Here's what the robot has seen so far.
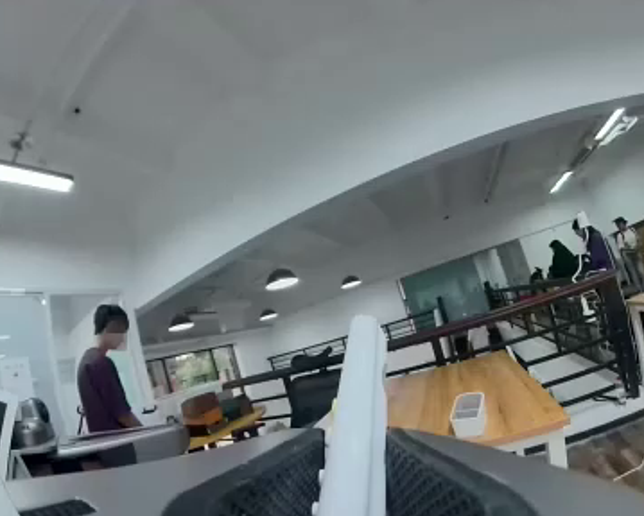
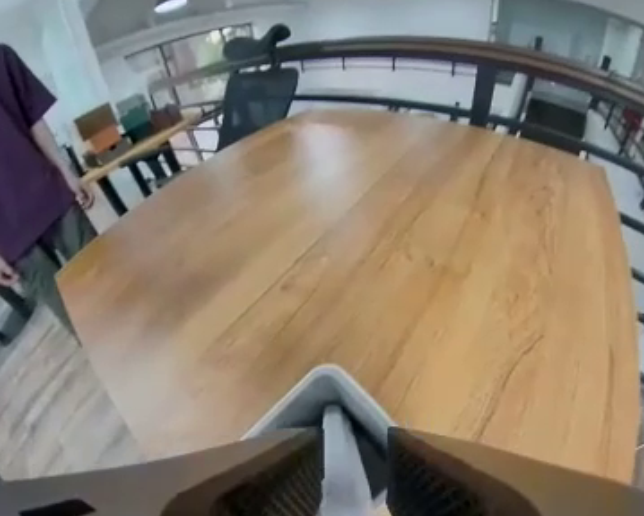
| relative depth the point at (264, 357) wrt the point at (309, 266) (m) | -0.1 |
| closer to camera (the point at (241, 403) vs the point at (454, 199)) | point at (241, 403) |
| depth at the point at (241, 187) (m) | 0.6 |
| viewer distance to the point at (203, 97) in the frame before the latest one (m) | 3.0 |
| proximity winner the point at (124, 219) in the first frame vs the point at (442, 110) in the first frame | point at (442, 110) in the first frame |
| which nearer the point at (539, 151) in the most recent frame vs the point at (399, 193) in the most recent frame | point at (399, 193) in the most recent frame |
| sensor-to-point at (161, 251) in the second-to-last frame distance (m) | 3.5 |
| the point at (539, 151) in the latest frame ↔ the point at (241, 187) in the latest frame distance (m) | 0.8 |
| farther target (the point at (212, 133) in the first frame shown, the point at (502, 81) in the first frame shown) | point at (212, 133) in the first frame shown |
